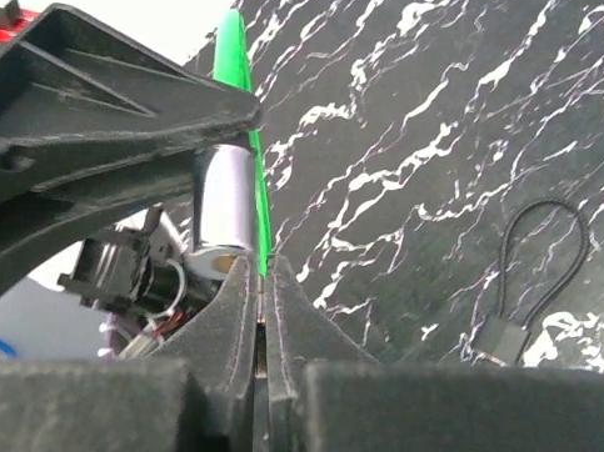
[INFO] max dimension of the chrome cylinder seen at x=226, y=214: 43 mm
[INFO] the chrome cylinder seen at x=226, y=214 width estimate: 19 mm
